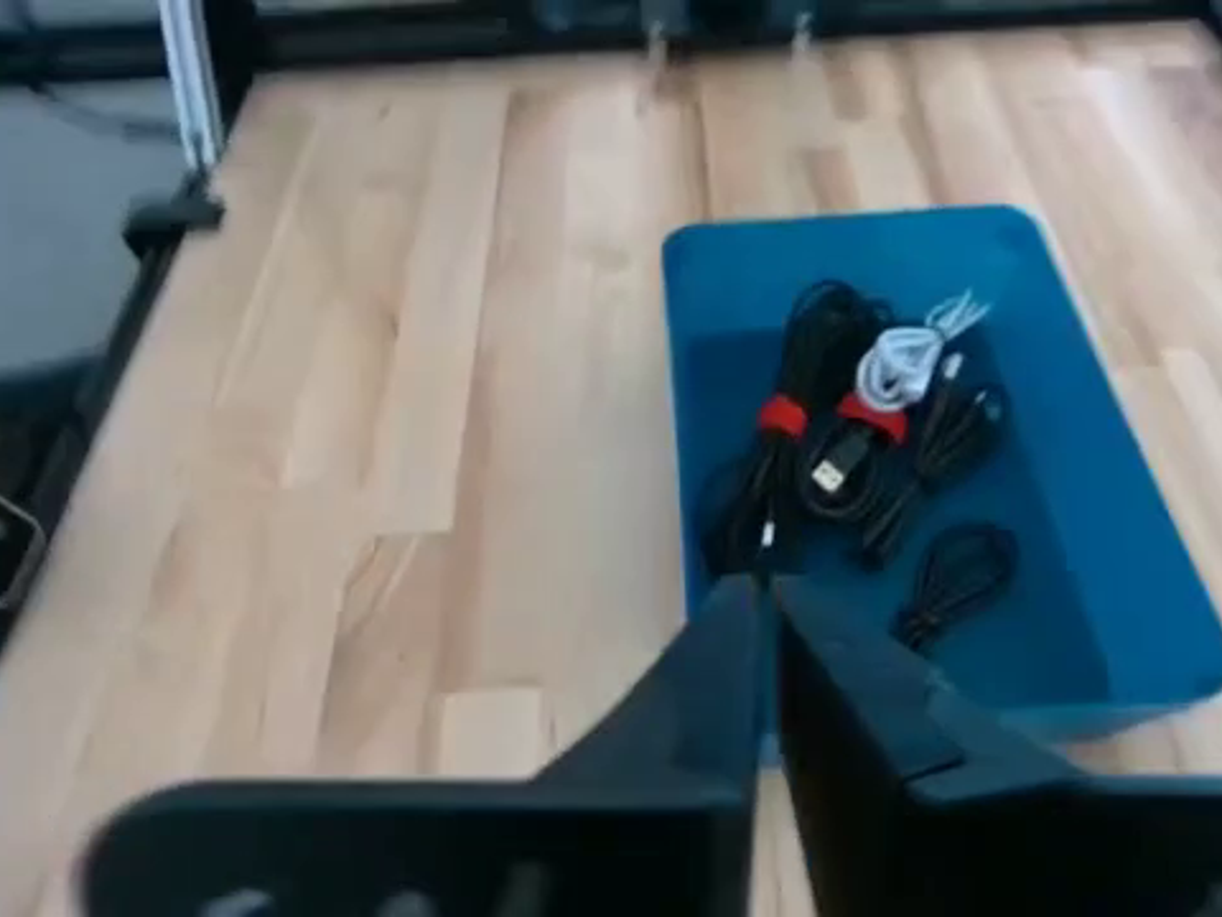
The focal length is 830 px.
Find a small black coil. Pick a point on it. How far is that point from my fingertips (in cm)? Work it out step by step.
Where the fingertips would meet: at (779, 605), depth ≈ 10.9 cm
Small black coil: at (955, 584), depth ≈ 37.1 cm
Forward = object depth - fingertip depth = 37.1 - 10.9 = 26.2 cm
Right of the fingertips ≈ 10.5 cm
Down from the fingertips ≈ 3.5 cm
Straight-line distance = √(forward² + right² + down²) = √(26.2² + 10.5² + 3.5²) = 28.4 cm
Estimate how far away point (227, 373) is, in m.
0.457
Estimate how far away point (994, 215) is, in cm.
41.7
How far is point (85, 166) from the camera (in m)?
0.566
